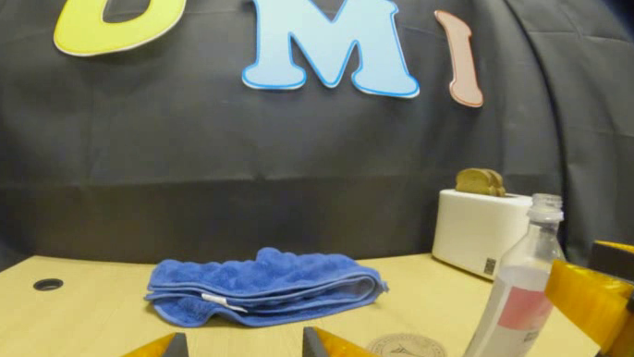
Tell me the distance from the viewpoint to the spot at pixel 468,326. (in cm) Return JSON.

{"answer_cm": 32.2}

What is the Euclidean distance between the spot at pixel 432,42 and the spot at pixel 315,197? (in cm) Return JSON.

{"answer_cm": 52.8}

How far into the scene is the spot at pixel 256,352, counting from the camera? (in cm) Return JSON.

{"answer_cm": 27.1}

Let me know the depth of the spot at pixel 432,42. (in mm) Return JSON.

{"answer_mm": 629}

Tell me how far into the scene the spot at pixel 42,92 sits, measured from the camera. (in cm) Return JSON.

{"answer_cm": 38.6}

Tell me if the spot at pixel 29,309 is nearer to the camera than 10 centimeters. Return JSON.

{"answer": false}

